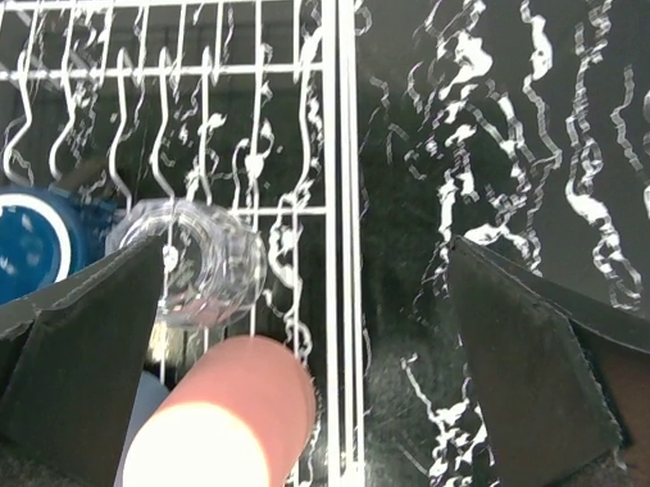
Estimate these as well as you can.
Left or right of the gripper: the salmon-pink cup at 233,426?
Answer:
left
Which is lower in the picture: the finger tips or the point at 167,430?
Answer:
the point at 167,430
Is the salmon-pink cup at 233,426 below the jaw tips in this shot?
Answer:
yes
